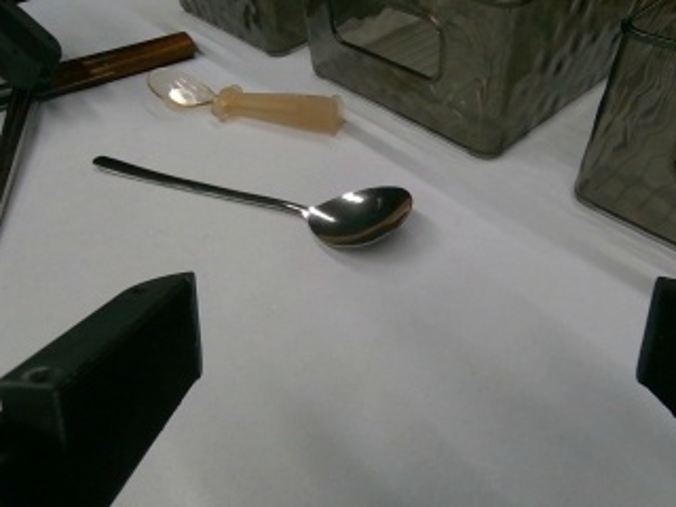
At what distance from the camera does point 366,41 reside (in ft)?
0.949

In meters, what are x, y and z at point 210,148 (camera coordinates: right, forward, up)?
(-0.071, 0.262, 0.058)

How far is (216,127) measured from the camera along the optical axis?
276mm

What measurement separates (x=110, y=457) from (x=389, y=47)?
303 mm

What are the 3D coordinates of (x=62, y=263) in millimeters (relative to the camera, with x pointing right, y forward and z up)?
(-123, 214, -4)

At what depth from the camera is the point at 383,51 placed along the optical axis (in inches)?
11.98

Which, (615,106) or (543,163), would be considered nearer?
(615,106)

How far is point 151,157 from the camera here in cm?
26.2

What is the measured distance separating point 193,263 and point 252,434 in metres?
0.084

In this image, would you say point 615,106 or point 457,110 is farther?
point 457,110

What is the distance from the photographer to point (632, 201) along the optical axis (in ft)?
0.605

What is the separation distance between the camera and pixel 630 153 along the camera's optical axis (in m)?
0.175

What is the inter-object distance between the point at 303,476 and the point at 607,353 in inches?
4.31

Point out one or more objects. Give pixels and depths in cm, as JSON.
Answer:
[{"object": "metal spoon", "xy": [355, 218], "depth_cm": 19.4}, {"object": "small amber plastic spoon", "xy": [273, 108], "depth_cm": 26.5}]

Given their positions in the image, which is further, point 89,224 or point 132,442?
point 89,224

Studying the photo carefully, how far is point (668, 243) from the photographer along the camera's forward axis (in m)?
0.181

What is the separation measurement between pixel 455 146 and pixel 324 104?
0.247ft

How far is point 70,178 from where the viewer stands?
10.15 inches
